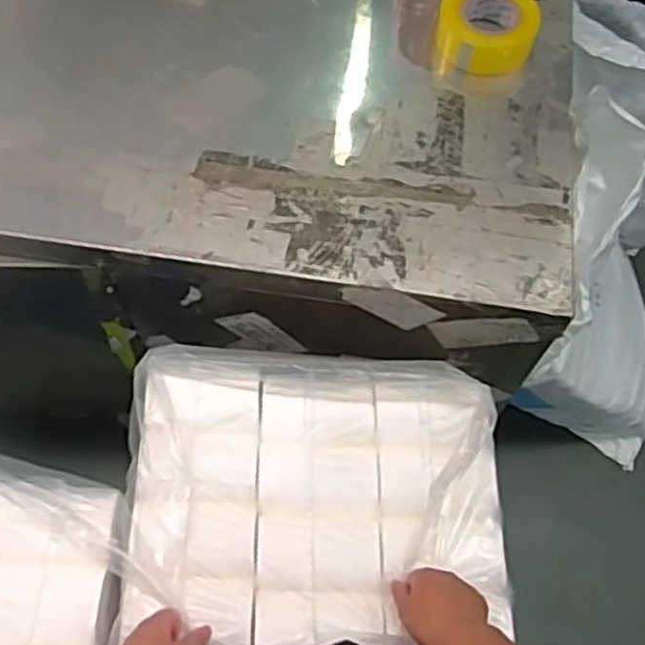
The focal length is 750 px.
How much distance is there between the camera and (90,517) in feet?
2.527

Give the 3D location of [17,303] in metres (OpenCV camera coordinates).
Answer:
(-0.548, -0.036, 1.373)

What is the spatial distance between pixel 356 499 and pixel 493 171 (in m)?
0.437

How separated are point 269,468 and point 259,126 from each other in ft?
1.420

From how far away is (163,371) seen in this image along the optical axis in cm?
83.6

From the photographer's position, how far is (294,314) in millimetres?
978

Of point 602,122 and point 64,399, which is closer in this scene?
point 602,122

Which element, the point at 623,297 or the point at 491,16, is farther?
the point at 623,297

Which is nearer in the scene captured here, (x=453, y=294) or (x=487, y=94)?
(x=453, y=294)

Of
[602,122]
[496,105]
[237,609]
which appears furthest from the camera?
[602,122]

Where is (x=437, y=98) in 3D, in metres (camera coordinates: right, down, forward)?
(0.154, -0.297, 0.976)

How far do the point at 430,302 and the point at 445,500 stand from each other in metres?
0.223

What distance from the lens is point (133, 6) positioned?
1.031m

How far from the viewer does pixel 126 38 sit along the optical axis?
1007 millimetres

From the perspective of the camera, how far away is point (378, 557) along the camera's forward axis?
2.578ft

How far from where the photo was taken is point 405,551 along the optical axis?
2.530 feet

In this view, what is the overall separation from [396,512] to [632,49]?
897 mm

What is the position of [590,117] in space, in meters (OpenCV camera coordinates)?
(0.441, -0.338, 1.204)

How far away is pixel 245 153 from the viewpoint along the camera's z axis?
3.049ft

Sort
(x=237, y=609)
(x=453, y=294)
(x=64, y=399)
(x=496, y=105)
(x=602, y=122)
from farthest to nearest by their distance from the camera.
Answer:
(x=64, y=399), (x=602, y=122), (x=496, y=105), (x=453, y=294), (x=237, y=609)

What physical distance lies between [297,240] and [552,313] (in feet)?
1.005

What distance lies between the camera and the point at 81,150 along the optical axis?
934 mm

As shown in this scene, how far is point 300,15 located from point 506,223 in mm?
434
